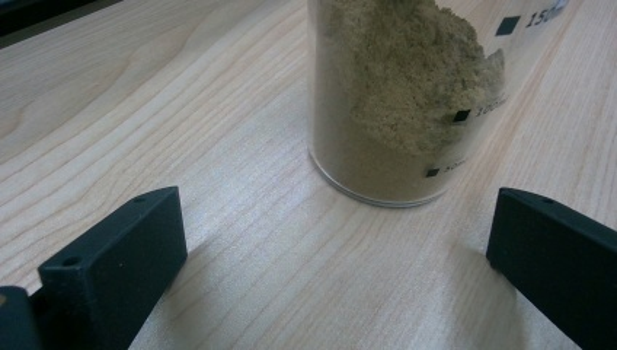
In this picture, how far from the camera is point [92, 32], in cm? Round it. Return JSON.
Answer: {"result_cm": 19}
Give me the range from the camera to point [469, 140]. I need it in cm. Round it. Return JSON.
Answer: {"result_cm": 10}
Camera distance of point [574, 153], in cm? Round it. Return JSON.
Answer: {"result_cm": 14}
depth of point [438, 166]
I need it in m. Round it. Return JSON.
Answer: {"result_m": 0.10}
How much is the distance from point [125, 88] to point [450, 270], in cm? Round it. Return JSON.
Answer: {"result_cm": 17}
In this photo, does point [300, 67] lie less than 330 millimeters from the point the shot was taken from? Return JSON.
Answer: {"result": true}
